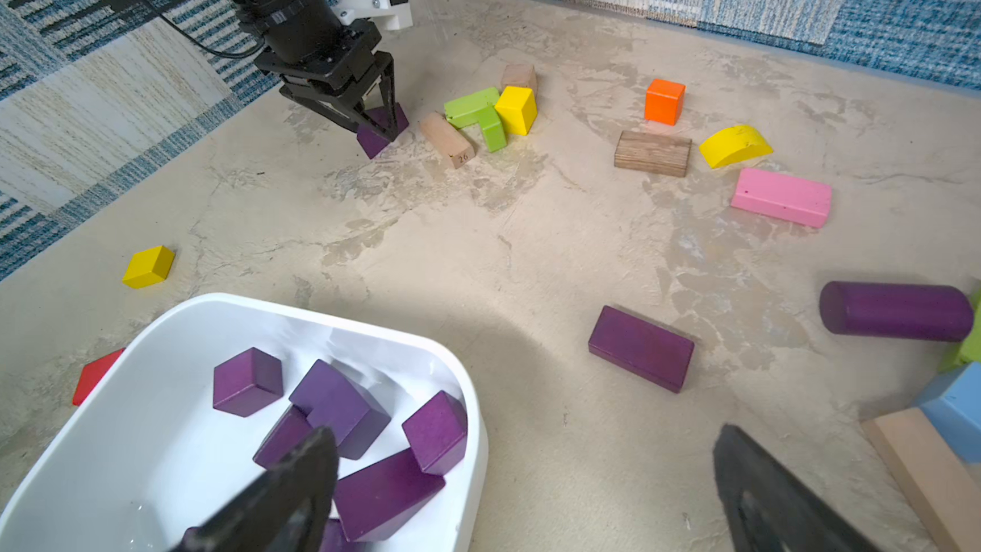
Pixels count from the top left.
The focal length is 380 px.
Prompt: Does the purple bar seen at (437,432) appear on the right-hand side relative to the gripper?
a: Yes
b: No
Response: b

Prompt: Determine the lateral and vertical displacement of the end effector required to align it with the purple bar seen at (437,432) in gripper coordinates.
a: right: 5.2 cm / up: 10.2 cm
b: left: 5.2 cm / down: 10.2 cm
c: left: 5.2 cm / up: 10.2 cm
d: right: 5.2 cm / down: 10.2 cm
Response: b

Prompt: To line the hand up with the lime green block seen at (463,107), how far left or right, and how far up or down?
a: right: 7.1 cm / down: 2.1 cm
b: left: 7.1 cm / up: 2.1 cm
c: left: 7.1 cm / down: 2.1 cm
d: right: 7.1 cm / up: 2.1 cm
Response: b

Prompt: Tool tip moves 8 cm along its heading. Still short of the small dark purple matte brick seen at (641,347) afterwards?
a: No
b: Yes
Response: b

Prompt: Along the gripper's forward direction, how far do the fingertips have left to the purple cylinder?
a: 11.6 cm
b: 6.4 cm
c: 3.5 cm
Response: a

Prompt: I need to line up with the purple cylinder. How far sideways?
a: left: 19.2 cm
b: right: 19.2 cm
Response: b

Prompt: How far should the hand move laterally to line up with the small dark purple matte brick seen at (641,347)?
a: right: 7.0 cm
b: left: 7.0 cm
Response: a

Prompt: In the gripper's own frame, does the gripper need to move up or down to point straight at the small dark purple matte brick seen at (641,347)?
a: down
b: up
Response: a

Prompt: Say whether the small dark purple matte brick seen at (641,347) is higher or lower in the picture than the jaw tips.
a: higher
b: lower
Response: a

